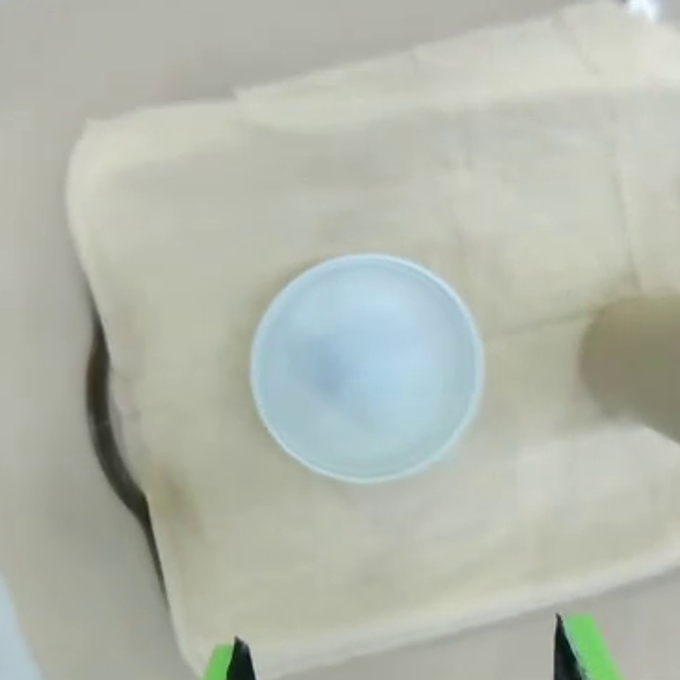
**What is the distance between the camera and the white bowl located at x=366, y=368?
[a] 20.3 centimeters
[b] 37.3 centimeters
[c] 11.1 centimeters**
b

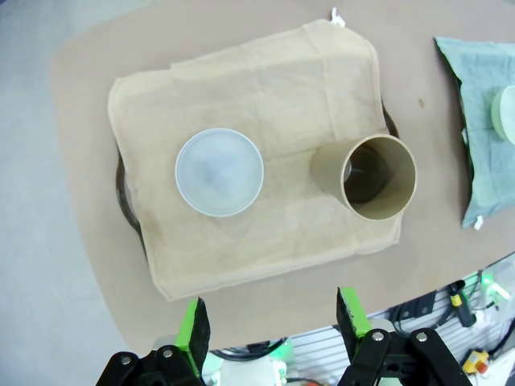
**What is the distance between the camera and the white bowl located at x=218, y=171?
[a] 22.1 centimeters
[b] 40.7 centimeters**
b

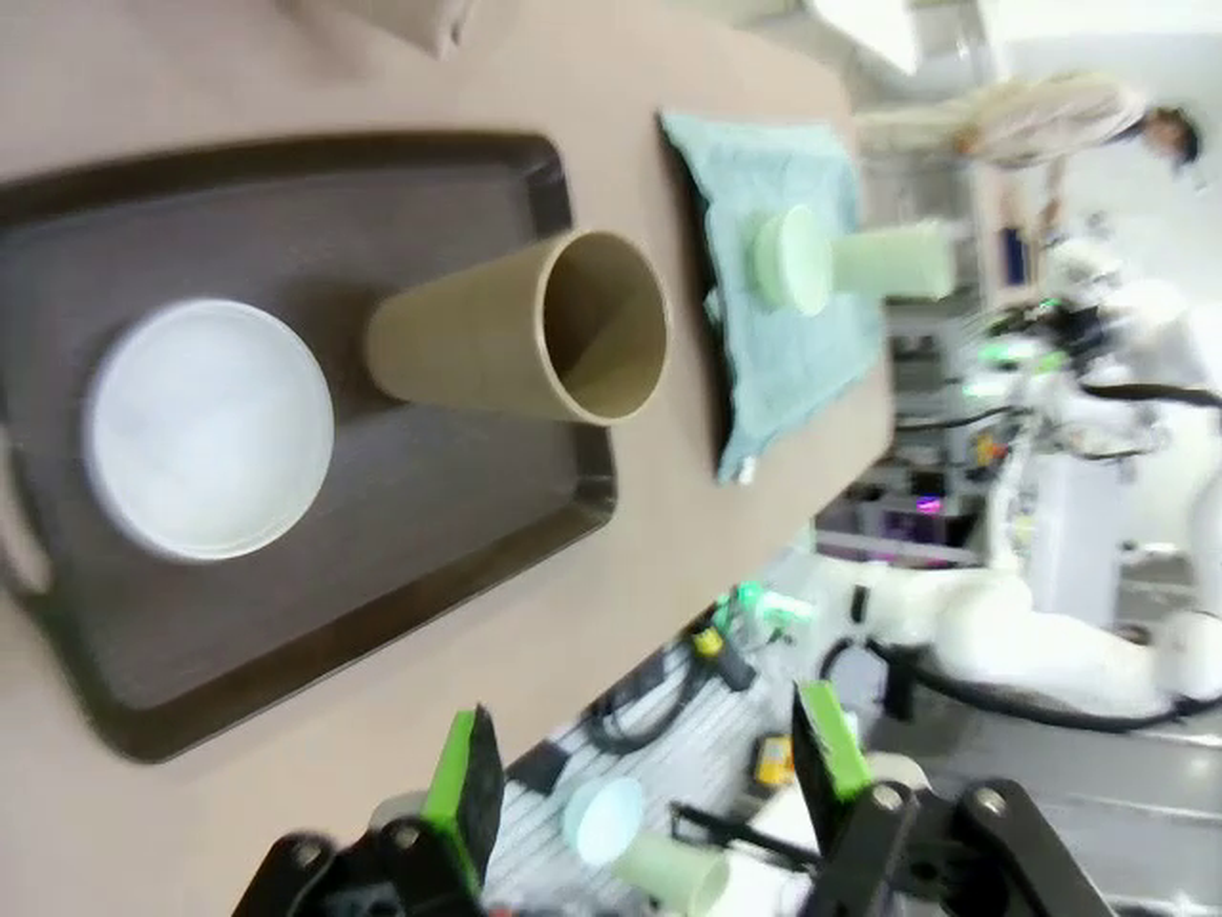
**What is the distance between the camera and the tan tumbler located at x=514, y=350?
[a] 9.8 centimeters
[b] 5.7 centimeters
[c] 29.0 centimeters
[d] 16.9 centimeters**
c

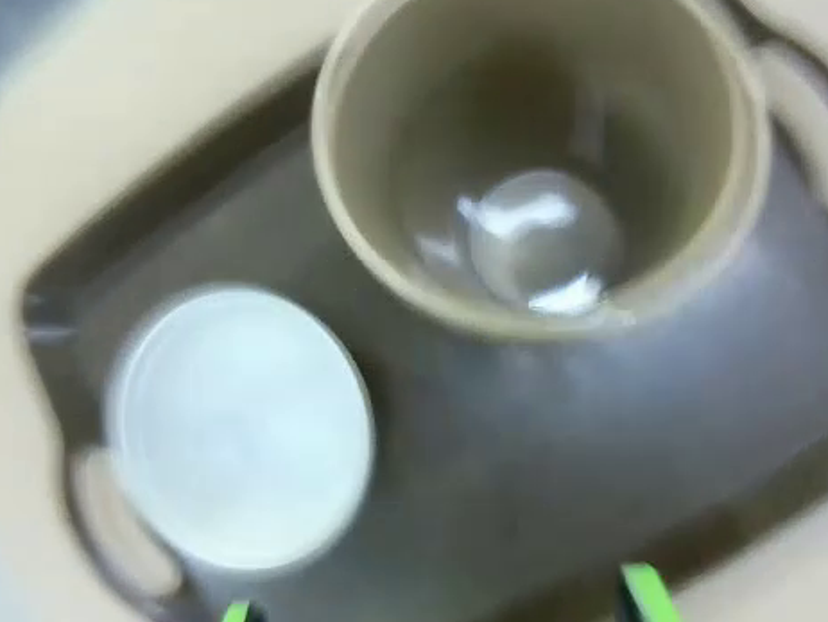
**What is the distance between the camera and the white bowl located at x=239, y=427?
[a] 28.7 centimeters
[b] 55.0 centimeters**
a

